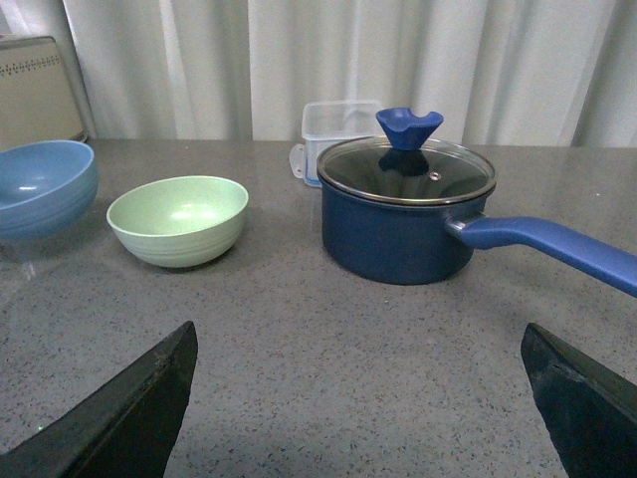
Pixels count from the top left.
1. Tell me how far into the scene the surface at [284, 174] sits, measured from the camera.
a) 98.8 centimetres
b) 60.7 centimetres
b
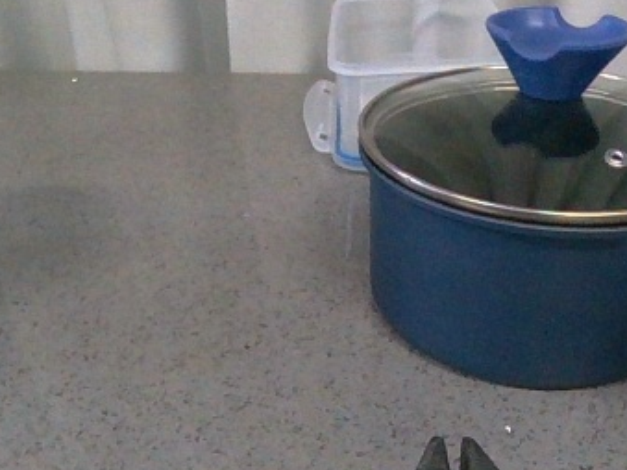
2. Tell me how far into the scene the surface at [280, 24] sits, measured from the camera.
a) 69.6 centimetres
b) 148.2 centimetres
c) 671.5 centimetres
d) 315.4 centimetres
a
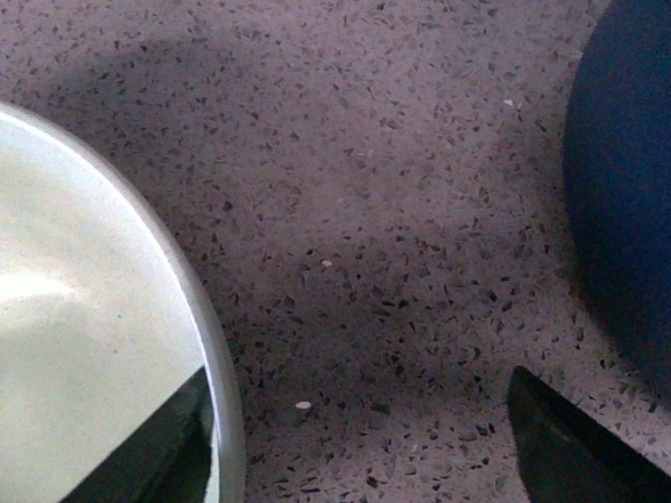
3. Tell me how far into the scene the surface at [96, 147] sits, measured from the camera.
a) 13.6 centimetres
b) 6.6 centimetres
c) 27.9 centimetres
a
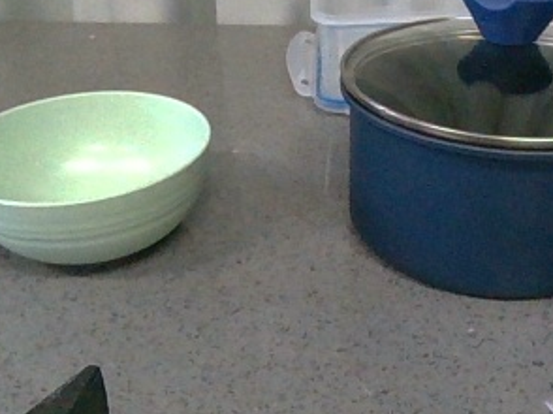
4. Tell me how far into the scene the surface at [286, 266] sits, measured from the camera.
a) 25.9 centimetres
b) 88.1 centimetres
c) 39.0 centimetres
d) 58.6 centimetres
c
